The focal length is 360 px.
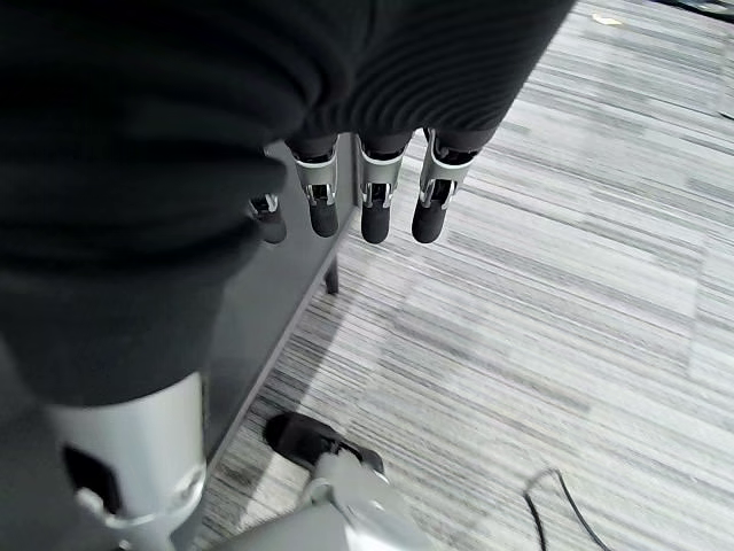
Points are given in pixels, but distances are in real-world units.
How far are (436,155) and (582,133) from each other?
0.85 m

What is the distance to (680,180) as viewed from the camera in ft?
2.33

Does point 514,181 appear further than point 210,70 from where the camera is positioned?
Yes

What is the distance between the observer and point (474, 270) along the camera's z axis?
659 millimetres

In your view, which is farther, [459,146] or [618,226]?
[618,226]

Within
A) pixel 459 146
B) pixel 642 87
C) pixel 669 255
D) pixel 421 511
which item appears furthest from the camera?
pixel 642 87

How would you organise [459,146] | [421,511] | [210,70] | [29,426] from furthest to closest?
[421,511] > [29,426] > [459,146] > [210,70]

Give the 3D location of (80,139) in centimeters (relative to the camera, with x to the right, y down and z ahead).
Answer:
(-2.9, -1.7, 3.9)

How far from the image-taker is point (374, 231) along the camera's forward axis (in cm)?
19.7

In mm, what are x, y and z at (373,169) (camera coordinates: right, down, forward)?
(10, -55, 159)

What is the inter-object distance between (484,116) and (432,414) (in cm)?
54.4

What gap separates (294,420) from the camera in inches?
22.32

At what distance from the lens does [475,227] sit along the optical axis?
69.4 centimetres

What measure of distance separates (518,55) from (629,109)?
3.280ft

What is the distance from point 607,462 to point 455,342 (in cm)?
26.5

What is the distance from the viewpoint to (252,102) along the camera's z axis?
0.05 metres

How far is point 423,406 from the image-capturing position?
0.57 meters

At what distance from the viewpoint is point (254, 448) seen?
0.57 metres

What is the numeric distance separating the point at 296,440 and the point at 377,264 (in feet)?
1.09

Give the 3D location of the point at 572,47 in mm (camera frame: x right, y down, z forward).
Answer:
(535, -593, 868)

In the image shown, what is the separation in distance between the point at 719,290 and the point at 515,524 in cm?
53.1

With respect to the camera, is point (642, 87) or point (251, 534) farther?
point (642, 87)

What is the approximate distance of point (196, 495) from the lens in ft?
0.26
